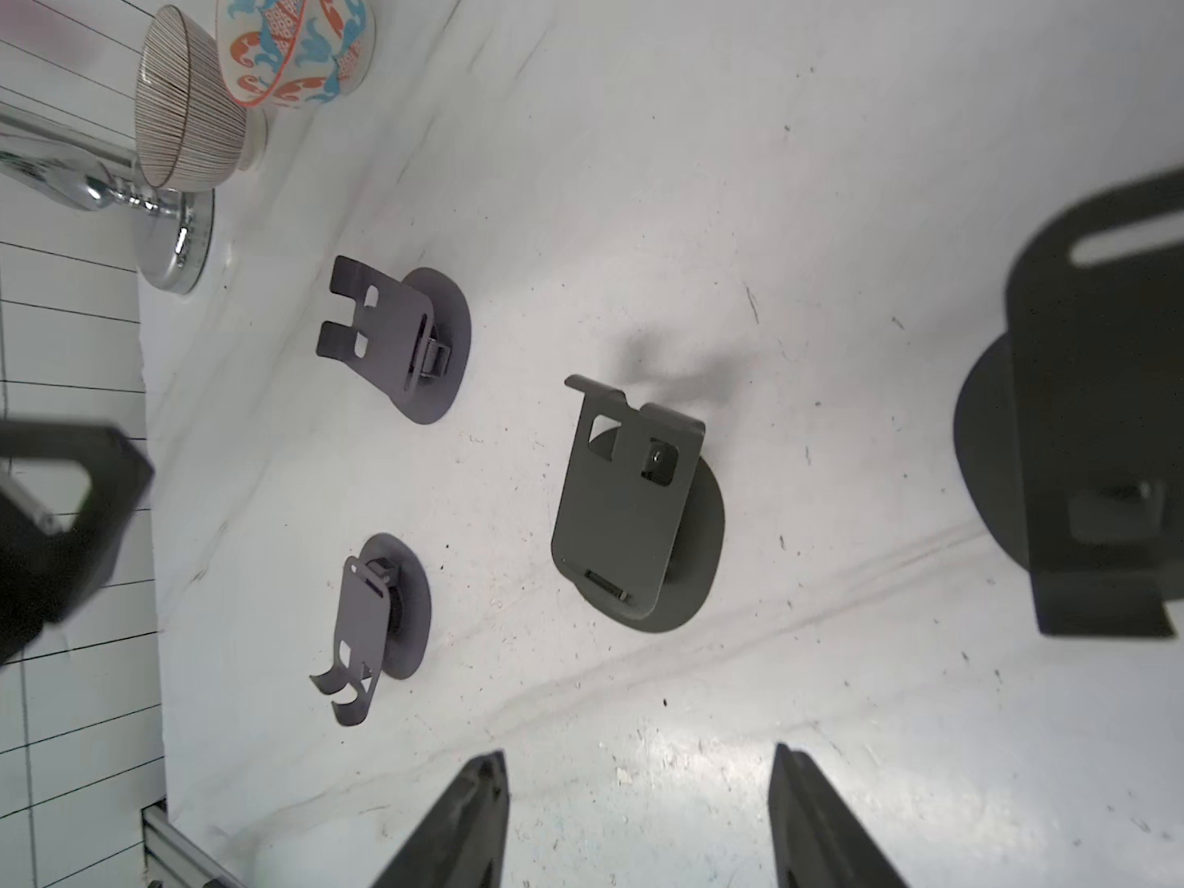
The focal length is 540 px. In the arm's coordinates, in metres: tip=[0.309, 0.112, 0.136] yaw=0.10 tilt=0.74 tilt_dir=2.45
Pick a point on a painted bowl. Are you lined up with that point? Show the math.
Painted bowl: at (293, 49)
Going straight down, the gripper lands at: (815, 640)
Gap right in the picture ≈ -0.263 m
Gap up in the picture ≈ 0.279 m
Picture right, in the arm's axes = (cos(yaw), sin(yaw)) = (cos(0.10), sin(0.10)) = (0.995, 0.100)
Picture up, in the arm's axes = (-sin(yaw), cos(yaw)) = (-0.100, 0.995)
Move = gap right × picture right + gap up × picture up = -0.263 × (0.995, 0.100) + 0.279 × (-0.100, 0.995) = (-0.290, 0.251) m
Goal = tip + move = (0.309, 0.112) + (-0.290, 0.251) = (0.019, 0.363) m
Distance to move = √((-0.290)² + 0.251²) = 0.384 m
Lined up (within 0.02 m)? 0.384 ≥ 0.02, so no
